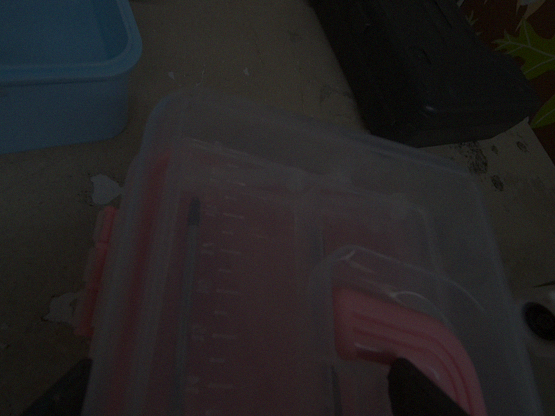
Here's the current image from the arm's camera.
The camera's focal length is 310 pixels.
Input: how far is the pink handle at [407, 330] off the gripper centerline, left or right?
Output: Right by 5.5 centimetres.
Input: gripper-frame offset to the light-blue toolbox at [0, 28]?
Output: Left by 18.0 centimetres, then up by 9.4 centimetres, then forward by 19.3 centimetres.
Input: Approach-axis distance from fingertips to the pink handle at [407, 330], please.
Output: 1.5 centimetres.
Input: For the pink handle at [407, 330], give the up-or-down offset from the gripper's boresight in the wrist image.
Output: Up by 0.4 centimetres.
